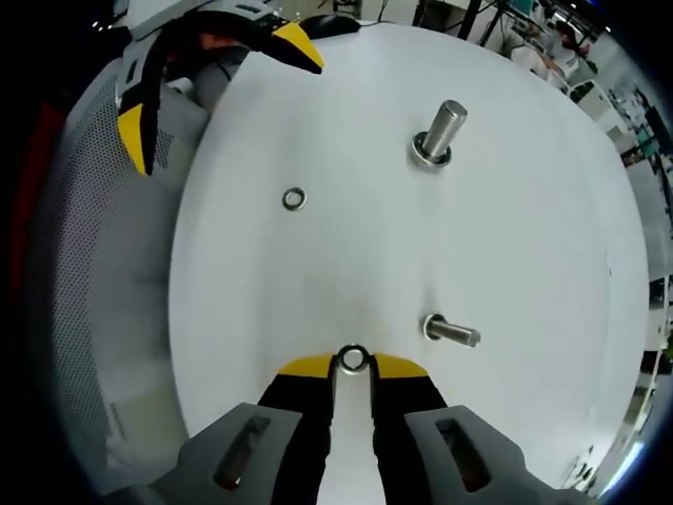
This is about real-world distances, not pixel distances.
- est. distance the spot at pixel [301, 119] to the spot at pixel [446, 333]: 22 cm
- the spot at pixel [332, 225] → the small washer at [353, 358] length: 10 cm
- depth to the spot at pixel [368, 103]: 19 cm
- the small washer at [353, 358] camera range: 13 cm
